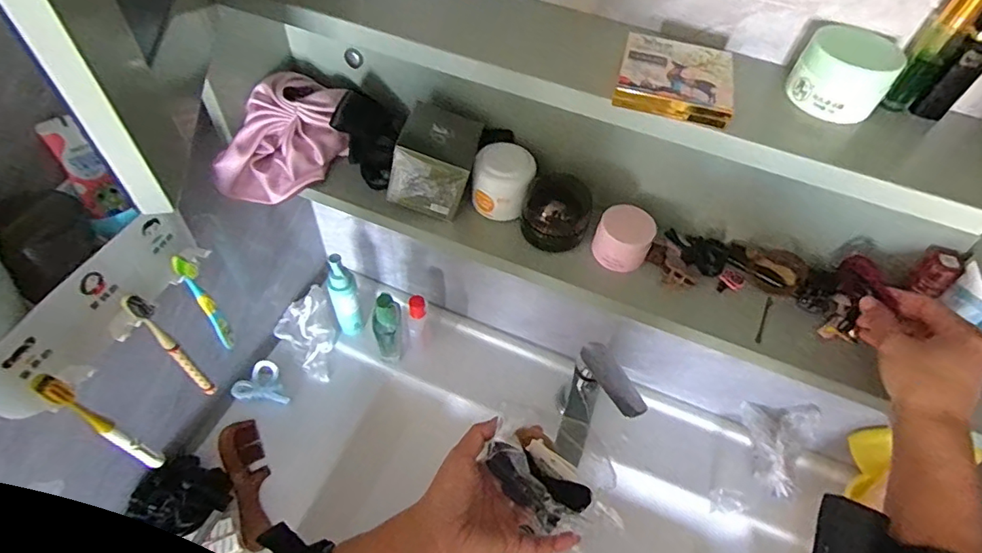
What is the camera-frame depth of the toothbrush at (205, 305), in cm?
49.7
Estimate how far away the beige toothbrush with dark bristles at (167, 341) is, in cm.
47.9
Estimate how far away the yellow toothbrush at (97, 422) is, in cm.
43.5
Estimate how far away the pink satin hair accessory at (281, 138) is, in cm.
52.2
